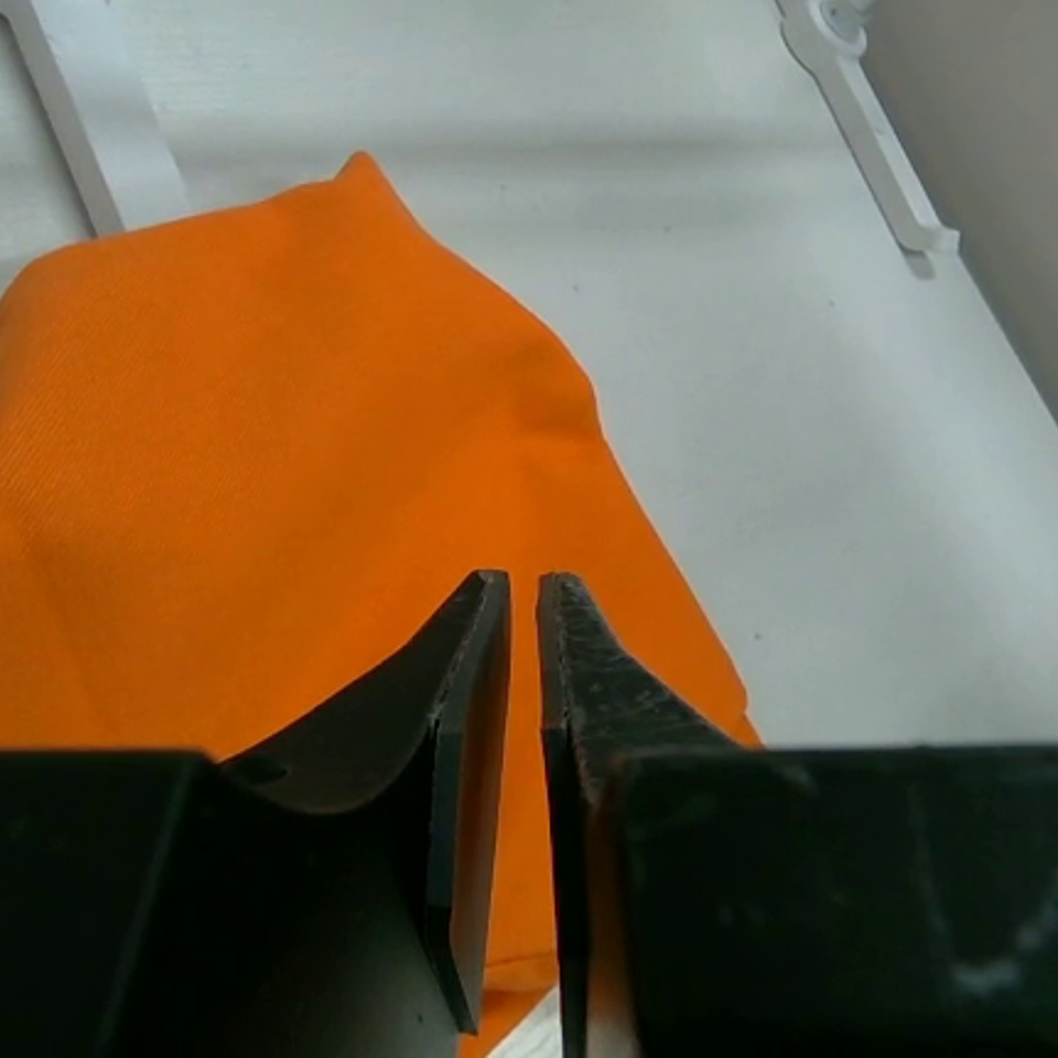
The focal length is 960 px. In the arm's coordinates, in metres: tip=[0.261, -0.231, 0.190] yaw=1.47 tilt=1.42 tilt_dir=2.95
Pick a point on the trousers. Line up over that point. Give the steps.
Trousers: at (256, 445)
Going straight down, the gripper lands at: (220, 793)
Gap right in the picture ≈ -0.019 m, ignoring height (the point only appears right of the landing spot because of the viewpoint)
Gap up in the picture ≈ 0.085 m
Picture right, in the arm's axes = (cos(yaw), sin(yaw)) = (cos(1.47), sin(1.47)) = (0.101, 0.995)
Picture up, in the arm's axes = (-sin(yaw), cos(yaw)) = (-0.995, 0.101)
Move = gap right × picture right + gap up × picture up = -0.019 × (0.101, 0.995) + 0.085 × (-0.995, 0.101) = (-0.086, -0.010) m
New position = tip + move = (0.261, -0.231) + (-0.086, -0.010) = (0.175, -0.241) m
Length of the move = √((-0.086)² + (-0.010)²) = 0.087 m
Lined up already (within 0.02 m)? 0.087 ≥ 0.02, so no
